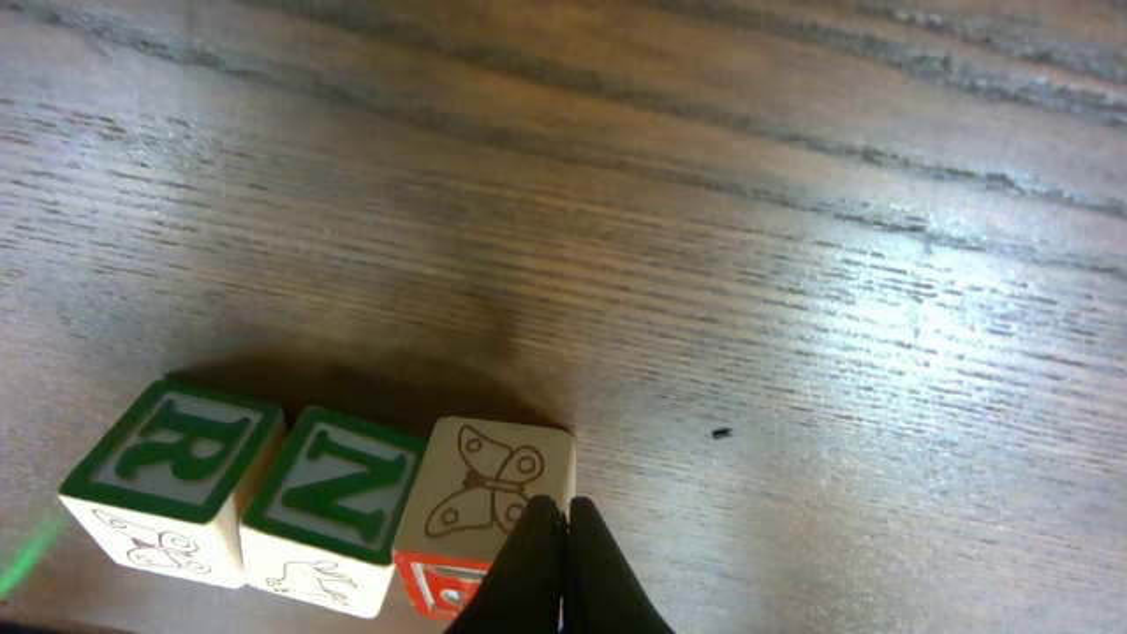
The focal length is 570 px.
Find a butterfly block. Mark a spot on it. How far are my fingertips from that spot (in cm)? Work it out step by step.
Where the fingertips would meet: at (557, 525), depth ≈ 9.5 cm
Butterfly block: at (159, 490), depth ≈ 10.9 cm
Forward = object depth − fingertip depth = 10.9 − 9.5 = 1.4 cm
Right of the fingertips ≈ -7.6 cm
Down from the fingertips ≈ -0.1 cm
Straight-line distance = √(forward² + right² + down²) = √(1.4² + (-7.6)² + (-0.1)²) = 7.7 cm
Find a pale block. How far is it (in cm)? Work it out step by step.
Position in the image: (326, 508)
Edge pixels: (303, 599), (355, 418)
Span in the image = √((355 − 303)² + (599 − 418)²) = 188 px
True span ≈ 3.9 cm
Distance = focal length × true span ÷ span in the image = 570 × 3.9 ÷ 188 = 11.8 cm
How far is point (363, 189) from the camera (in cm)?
8.7
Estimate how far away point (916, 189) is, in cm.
7.5
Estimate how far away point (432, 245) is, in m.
0.092
